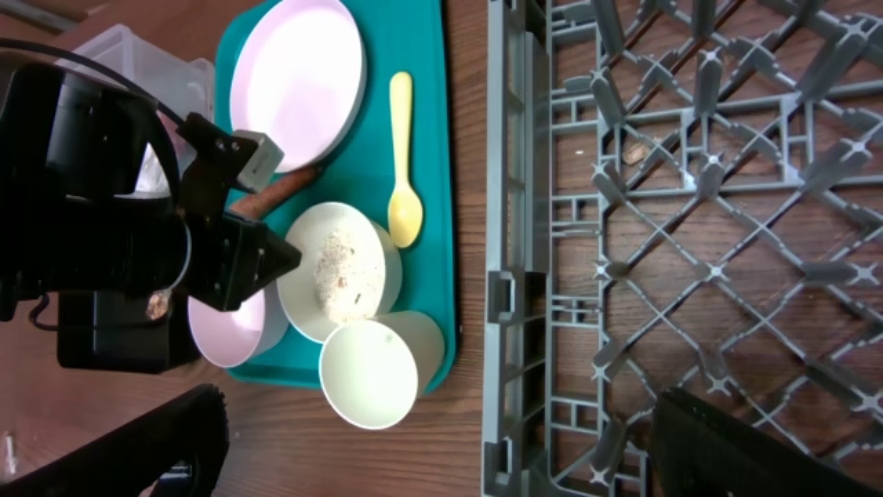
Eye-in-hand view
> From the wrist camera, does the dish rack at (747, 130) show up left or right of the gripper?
right
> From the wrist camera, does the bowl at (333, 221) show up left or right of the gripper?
left
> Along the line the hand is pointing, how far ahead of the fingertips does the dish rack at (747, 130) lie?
19.0 centimetres
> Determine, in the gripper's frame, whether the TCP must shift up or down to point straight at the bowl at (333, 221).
down
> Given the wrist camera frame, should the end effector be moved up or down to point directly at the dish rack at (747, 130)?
up
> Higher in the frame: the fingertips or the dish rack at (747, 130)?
the dish rack at (747, 130)
